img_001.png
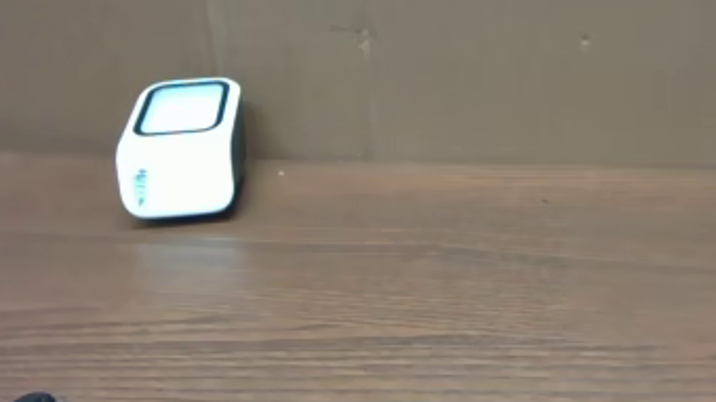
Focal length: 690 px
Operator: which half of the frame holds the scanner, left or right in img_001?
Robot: left
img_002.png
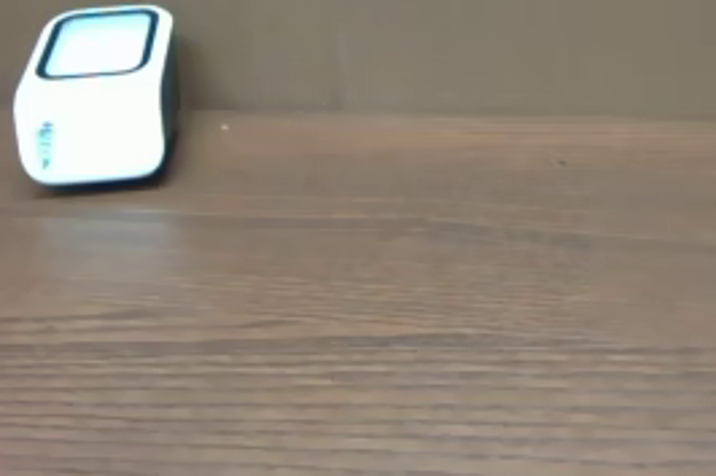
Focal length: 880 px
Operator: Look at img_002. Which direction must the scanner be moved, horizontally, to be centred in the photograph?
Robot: right
